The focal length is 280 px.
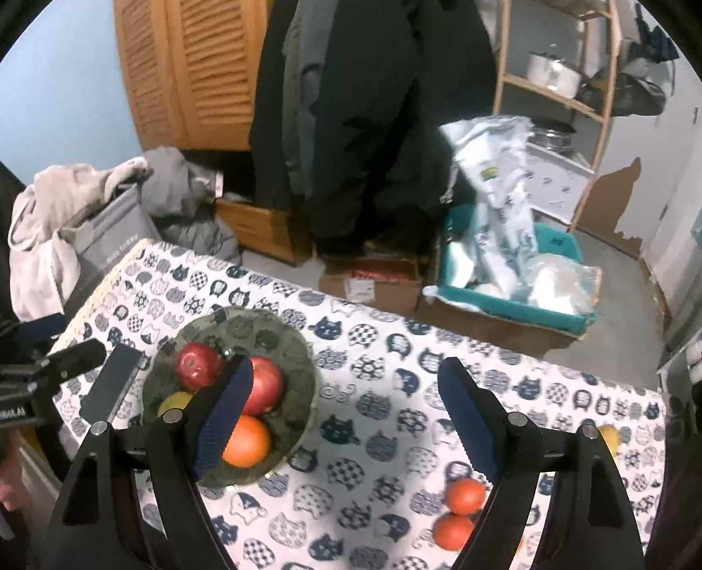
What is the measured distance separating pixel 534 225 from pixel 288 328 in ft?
2.001

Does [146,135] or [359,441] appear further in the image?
[146,135]

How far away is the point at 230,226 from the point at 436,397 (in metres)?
0.911

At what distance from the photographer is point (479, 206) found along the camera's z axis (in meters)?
0.459

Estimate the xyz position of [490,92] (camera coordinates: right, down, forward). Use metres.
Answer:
(0.333, -0.455, 0.494)

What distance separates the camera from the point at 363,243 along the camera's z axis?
890 millimetres

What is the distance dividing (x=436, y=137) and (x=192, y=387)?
1.838ft

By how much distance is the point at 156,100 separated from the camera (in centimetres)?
65.0

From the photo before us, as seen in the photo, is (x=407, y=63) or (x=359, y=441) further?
(x=407, y=63)

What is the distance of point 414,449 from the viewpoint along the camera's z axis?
0.927 feet

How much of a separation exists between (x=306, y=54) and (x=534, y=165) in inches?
21.64

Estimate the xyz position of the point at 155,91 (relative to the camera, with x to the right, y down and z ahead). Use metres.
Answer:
(-0.664, -0.669, 0.621)

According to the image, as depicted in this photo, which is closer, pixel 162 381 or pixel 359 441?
pixel 359 441

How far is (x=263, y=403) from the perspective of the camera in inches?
11.06

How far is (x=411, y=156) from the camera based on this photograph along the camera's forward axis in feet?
1.760

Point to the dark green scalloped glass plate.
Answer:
(283, 339)

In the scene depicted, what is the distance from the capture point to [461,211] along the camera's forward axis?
59.1cm

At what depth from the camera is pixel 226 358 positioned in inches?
14.69
